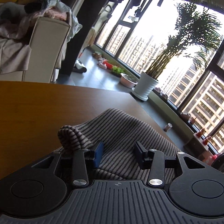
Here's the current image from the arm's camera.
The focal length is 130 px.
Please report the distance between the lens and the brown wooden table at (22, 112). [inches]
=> 7.0 inches
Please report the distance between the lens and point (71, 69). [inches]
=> 56.9 inches
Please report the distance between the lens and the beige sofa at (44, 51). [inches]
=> 26.8 inches
